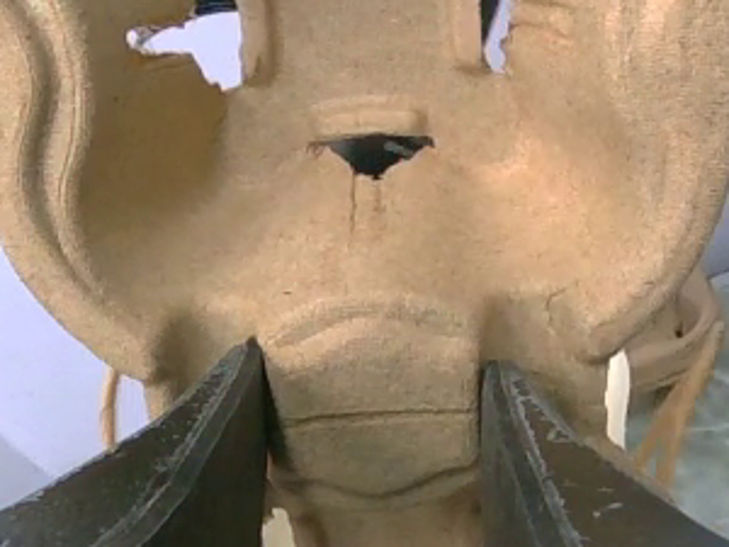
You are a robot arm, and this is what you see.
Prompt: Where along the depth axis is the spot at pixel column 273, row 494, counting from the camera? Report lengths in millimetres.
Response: 154 millimetres

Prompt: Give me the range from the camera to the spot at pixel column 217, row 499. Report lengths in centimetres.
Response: 10.7 centimetres

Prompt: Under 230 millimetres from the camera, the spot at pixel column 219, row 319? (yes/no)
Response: Yes

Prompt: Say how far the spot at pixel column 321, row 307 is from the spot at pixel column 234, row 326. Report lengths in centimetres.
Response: 1.4 centimetres

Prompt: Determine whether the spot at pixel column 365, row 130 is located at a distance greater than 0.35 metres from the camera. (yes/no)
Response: No

